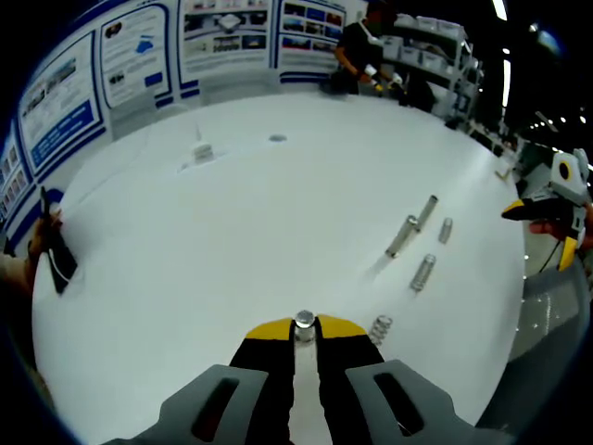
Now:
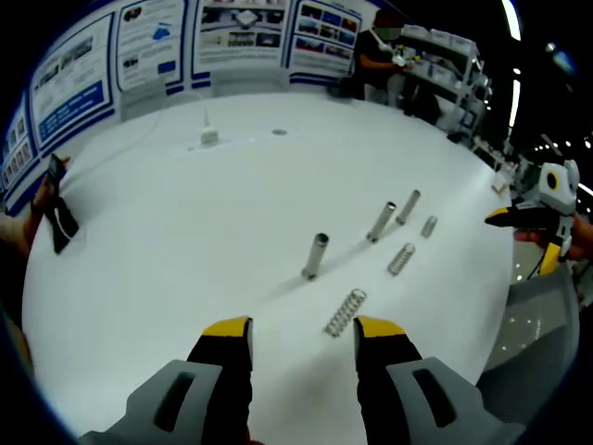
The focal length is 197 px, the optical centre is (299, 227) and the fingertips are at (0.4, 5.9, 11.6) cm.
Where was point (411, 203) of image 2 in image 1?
[429, 210]
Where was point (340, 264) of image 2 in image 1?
[360, 286]
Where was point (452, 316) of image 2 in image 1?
[474, 324]
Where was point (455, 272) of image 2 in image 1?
[474, 276]
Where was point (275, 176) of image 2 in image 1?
[278, 191]
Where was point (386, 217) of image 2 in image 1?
[407, 232]
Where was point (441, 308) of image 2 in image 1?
[464, 317]
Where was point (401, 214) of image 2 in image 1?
[418, 222]
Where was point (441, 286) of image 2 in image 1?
[463, 295]
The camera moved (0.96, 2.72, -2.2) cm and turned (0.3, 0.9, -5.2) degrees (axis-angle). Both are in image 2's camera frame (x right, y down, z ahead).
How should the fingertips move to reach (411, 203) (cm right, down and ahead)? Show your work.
In image 1: (429, 210)
Lens distortion: too large to triangulate
Depth by eye ≈ 24.0 cm
Right of the camera ≈ 15.6 cm
Down from the camera ≈ -3.3 cm
From the fingertips = (right, down, depth) − fingertips = (15.6, -3.3, 24.0) − (0.4, 5.9, 11.6) = (15.2, -9.2, 12.4) cm
Would the fingertips close on that exact spot? no
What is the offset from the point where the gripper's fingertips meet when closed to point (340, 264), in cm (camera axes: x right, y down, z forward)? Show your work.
In image 1: (360, 286)
Lens distortion: too large to triangulate
Depth by eye ≈ 20.9 cm
Right of the camera ≈ 4.5 cm
Down from the camera ≈ 4.1 cm
From the fingertips = (right, down, depth) − fingertips = (4.5, 4.1, 20.9) − (0.4, 5.9, 11.6) = (4.1, -1.8, 9.3) cm
Would the fingertips close on that exact spot? no
